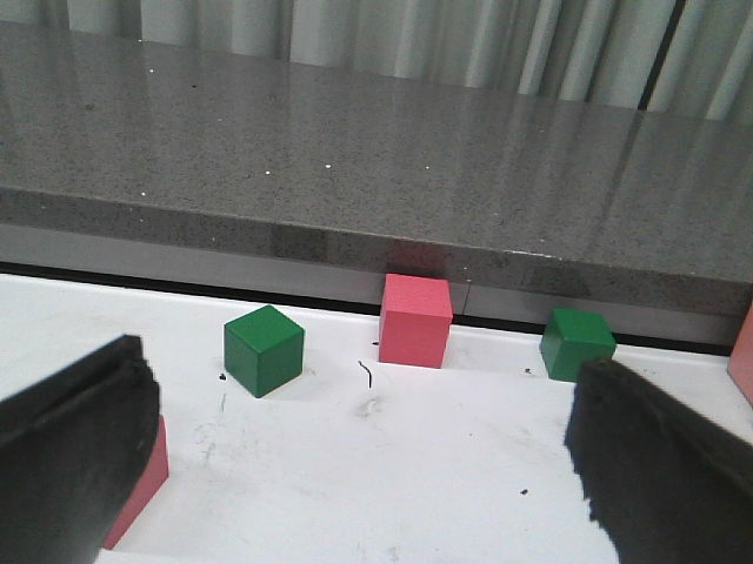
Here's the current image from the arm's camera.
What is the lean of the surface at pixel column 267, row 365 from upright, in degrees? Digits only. 1
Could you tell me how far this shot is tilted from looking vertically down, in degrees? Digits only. 57
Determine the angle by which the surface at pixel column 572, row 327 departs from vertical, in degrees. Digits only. 88
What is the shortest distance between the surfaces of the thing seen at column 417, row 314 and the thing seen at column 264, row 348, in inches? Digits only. 2.7
